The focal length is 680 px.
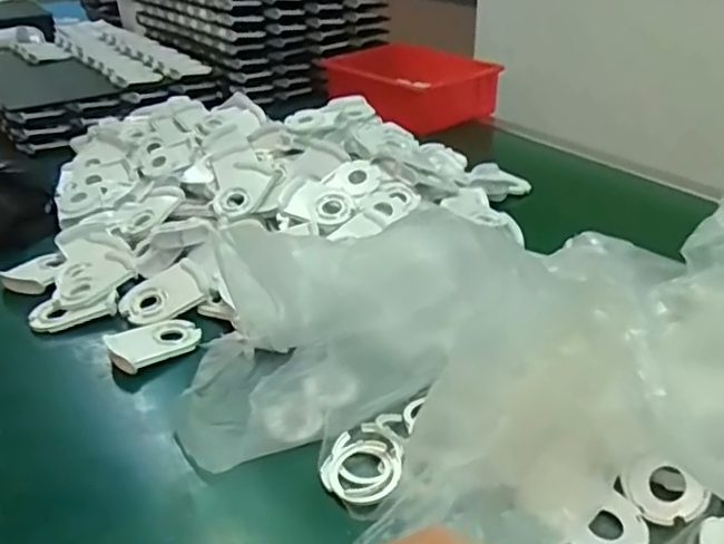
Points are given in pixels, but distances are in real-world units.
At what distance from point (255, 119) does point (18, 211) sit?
1.117 ft

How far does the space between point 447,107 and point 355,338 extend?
0.798 m

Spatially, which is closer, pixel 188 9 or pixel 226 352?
pixel 226 352

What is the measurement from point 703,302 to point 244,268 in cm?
33.4

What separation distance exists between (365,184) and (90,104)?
1.951 ft

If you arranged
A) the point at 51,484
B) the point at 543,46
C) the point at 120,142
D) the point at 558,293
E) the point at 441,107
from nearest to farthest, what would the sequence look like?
1. the point at 558,293
2. the point at 51,484
3. the point at 120,142
4. the point at 441,107
5. the point at 543,46

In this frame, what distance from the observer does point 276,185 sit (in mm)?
818

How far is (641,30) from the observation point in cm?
152.4

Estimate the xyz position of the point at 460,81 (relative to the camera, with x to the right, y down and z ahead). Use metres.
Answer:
(0.180, -0.347, 1.235)

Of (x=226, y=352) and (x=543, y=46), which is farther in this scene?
(x=543, y=46)

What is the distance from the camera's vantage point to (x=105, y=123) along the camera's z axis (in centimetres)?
111.9

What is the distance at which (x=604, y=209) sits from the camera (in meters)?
1.324

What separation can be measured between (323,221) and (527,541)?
1.390ft

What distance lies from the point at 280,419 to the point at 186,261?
268 millimetres

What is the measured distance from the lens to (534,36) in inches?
61.42

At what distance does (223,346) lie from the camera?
1.894 ft

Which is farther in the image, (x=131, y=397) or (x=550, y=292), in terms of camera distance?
(x=131, y=397)

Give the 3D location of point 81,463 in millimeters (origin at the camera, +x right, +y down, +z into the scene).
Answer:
(-211, 144, 509)

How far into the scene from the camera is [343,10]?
1378 millimetres

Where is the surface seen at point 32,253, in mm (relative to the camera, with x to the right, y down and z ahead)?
(-376, -21, 771)

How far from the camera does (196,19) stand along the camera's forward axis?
131.2 cm

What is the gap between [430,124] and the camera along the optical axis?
124.7cm

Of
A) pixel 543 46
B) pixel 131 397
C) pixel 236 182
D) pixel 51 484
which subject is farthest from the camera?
pixel 543 46
